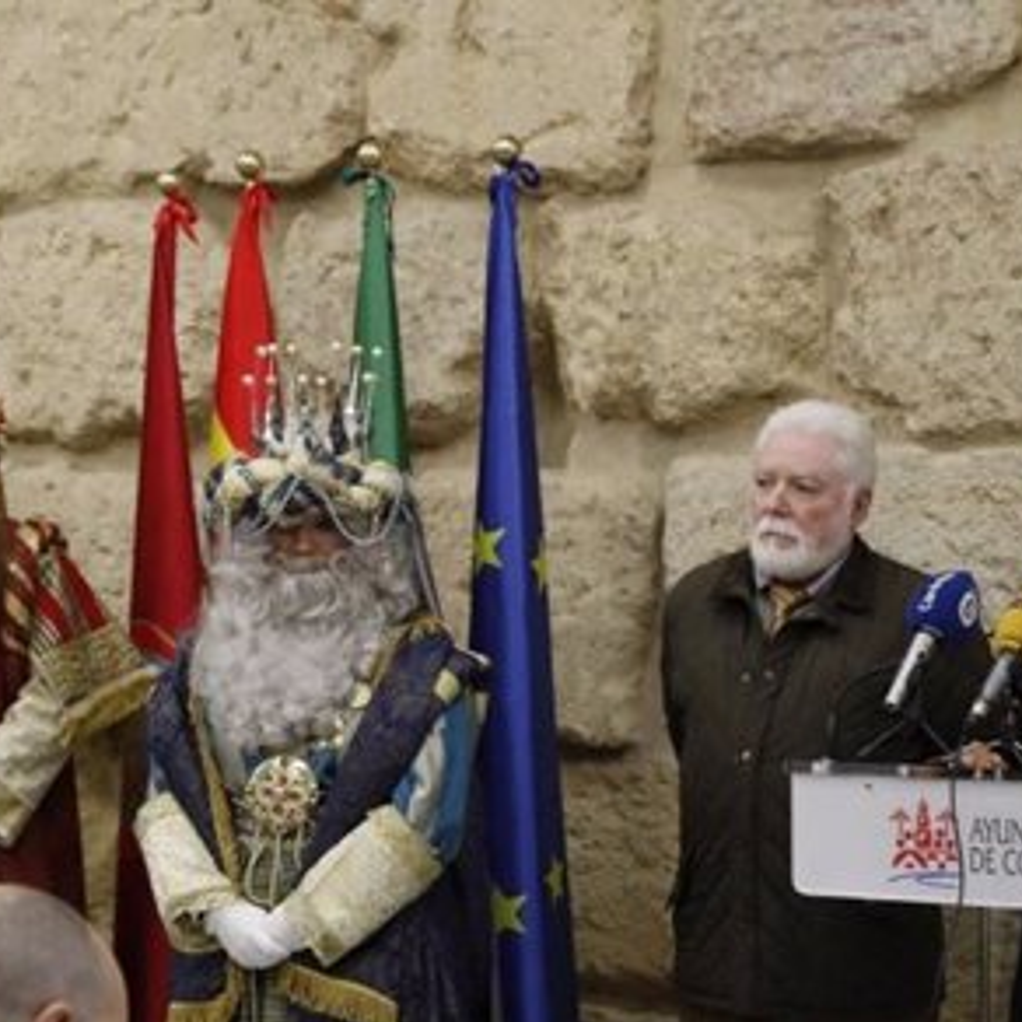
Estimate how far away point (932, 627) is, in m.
3.379
